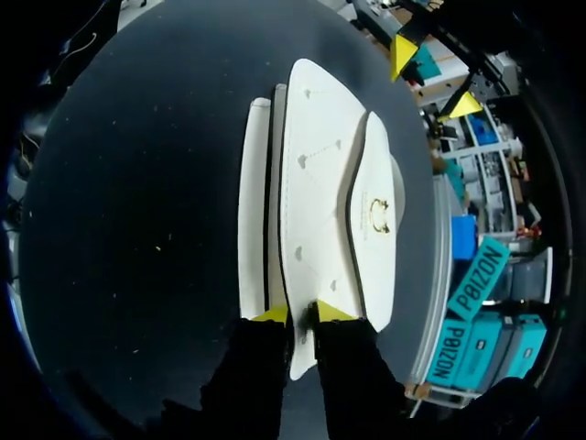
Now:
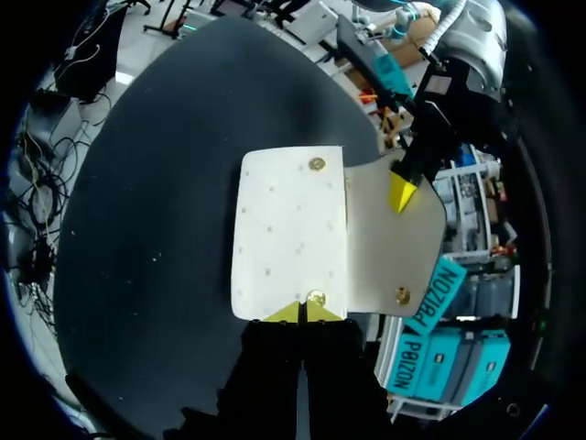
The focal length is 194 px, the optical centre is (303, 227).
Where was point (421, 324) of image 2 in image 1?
[465, 307]
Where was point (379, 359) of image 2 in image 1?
[421, 348]
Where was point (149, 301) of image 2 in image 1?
[156, 328]
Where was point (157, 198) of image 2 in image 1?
[165, 134]
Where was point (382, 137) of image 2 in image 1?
hidden
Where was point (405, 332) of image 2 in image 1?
[448, 317]
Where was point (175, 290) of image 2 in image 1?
[203, 303]
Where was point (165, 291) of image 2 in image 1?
[184, 307]
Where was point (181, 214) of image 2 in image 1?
[212, 159]
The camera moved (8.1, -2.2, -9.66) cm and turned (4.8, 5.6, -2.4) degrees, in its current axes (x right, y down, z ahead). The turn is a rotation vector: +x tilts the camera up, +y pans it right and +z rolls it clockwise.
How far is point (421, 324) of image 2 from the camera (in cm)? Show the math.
Same point in image 1: (465, 307)
Lens distortion: too large to triangulate
Depth ≈ 67.3 cm
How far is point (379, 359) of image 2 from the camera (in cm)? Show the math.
Same point in image 1: (421, 348)
Lens distortion: too large to triangulate
Depth ≈ 73.8 cm
